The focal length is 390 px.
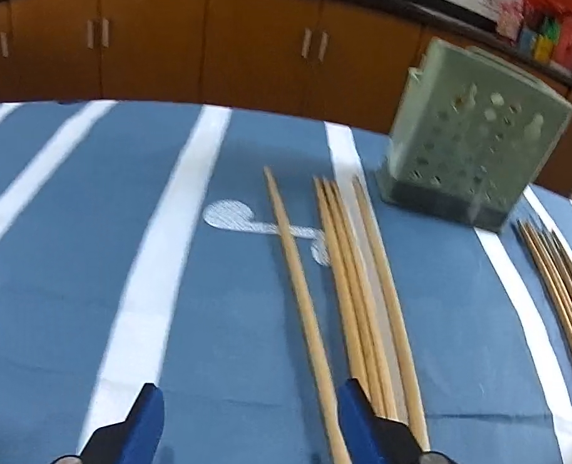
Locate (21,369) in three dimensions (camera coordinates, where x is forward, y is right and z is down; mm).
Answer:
(144, -126, 62)

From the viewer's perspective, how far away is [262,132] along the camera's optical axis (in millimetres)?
373

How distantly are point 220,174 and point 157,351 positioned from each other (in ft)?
0.545

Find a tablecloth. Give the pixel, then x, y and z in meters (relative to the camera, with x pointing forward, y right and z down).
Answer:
[22,286], at (0.182, -0.150, 0.026)

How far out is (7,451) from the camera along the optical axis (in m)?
0.112

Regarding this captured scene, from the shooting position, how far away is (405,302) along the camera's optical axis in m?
0.231

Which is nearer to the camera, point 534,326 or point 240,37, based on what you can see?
point 534,326

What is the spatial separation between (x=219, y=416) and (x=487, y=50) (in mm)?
1622

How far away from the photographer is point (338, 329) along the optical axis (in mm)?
205

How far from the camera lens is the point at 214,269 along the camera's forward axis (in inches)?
8.71

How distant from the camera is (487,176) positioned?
293 mm

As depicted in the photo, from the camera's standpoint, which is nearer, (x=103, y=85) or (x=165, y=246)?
(x=165, y=246)

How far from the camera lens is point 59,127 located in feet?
1.088

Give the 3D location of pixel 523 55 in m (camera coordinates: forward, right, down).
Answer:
(1.271, 0.994, -0.776)

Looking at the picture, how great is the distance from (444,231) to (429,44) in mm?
1261

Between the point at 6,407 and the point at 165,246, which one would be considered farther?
the point at 165,246

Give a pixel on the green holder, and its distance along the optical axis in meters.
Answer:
(472, 149), 0.279 meters

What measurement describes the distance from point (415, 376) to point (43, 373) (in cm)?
18.9

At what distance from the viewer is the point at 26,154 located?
0.287 m
